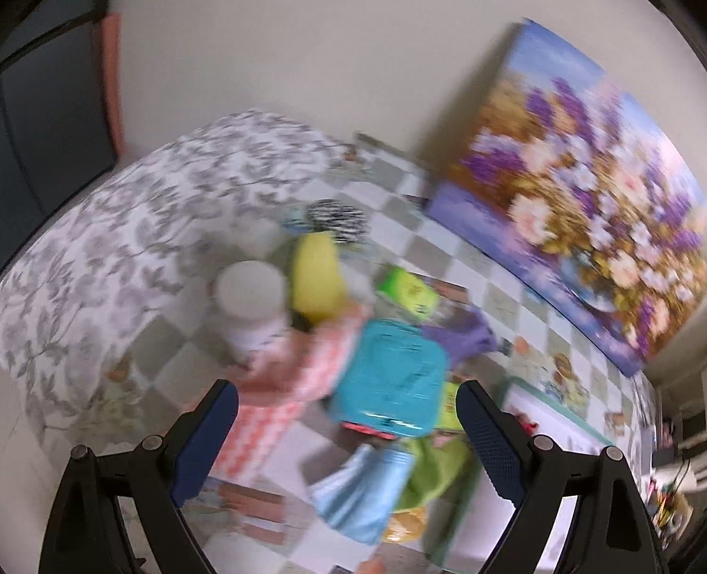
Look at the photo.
### Please verify whether the lens is less than 500 millimetres from the green tissue pack near (407,293).
Yes.

### Please verify whether the lens is less than 470 millimetres from the light blue cloth near (365,488).
Yes.

### Please verify whether the lens is less than 500 millimetres from the lime green cloth near (433,469).
Yes.

### Please verify whether the lens is less than 100 millimetres from the pink-and-white zigzag cloth near (290,394).
No.

### Please verify whether the lens is less than 300 millimetres from the black-and-white patterned ball near (336,218).
No.

### Please verify whether the lens is less than 100 millimetres from the surface at (358,394).
No.

### Roughly how much farther back than the white-capped jar near (250,296) is the purple pouch near (459,335)?
113 millimetres.

### Where along the depth axis is the surface at (424,329), counting from the camera?
320 millimetres.

